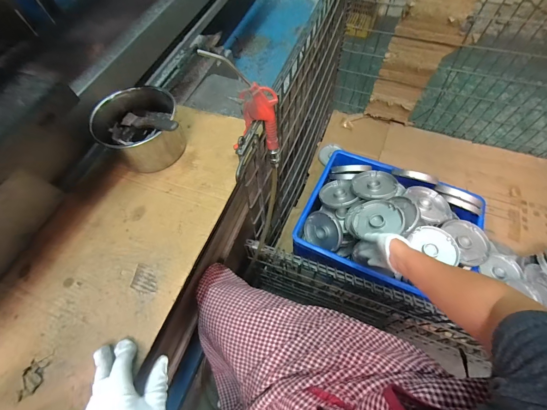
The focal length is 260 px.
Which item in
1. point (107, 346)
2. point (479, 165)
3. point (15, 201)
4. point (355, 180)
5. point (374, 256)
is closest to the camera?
point (107, 346)

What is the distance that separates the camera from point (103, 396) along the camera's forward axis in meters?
0.307

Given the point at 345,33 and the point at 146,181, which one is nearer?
the point at 146,181

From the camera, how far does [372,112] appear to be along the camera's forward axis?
1.370 meters

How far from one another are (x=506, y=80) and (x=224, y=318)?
54.69 inches

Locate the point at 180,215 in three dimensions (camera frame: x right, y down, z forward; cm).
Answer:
(-16.3, 1.8, 45.7)

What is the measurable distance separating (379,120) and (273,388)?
1342mm

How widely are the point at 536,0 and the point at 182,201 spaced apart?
1196mm

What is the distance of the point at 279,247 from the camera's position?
112.4cm

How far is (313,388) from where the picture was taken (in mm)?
362

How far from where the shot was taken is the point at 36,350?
36.6 centimetres

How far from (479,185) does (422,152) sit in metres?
0.293

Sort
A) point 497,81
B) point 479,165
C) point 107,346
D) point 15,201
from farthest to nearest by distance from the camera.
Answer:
point 479,165
point 497,81
point 15,201
point 107,346

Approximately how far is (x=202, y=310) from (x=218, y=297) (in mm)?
44

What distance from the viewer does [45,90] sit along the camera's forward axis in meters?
0.367

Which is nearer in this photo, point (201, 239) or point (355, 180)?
point (201, 239)

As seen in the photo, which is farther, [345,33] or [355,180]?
[345,33]

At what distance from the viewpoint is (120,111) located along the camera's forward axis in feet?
1.590

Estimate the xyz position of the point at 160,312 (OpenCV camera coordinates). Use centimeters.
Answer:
(-16.6, 15.8, 38.3)

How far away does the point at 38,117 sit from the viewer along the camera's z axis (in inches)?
13.93

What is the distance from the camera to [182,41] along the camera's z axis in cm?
69.8

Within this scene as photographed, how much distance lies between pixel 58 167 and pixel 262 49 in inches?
28.70

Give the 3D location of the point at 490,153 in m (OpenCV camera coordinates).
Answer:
(1.032, -0.245, 1.243)
